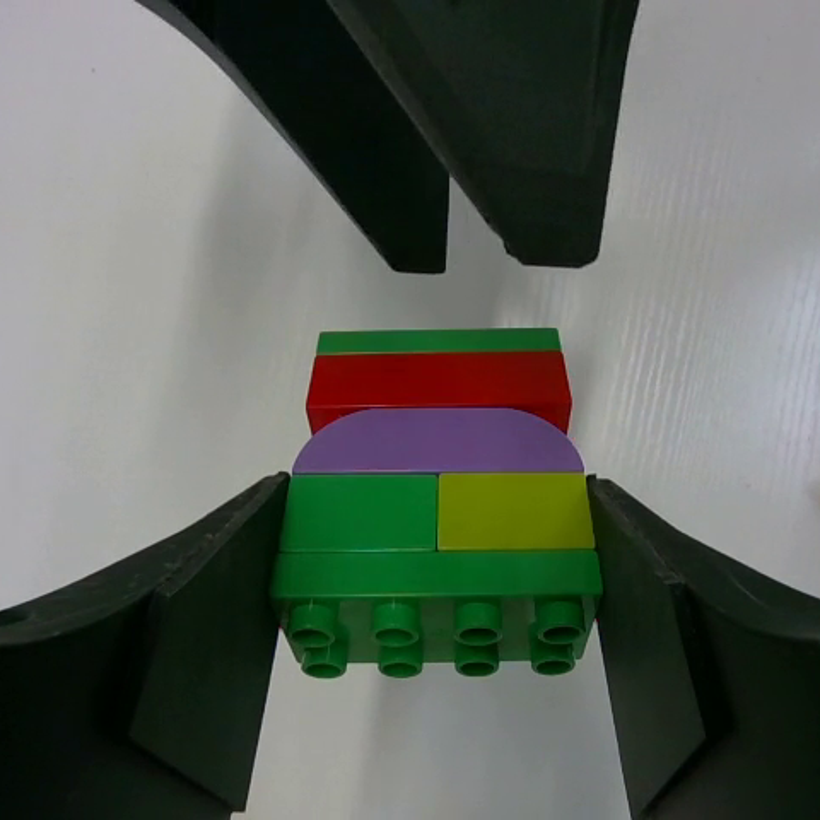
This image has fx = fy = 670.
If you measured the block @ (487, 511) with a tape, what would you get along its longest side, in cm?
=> 3.1
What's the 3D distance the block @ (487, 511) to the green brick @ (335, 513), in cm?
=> 3.1
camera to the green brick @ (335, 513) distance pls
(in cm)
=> 13.5
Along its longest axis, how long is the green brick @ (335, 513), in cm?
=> 3.0
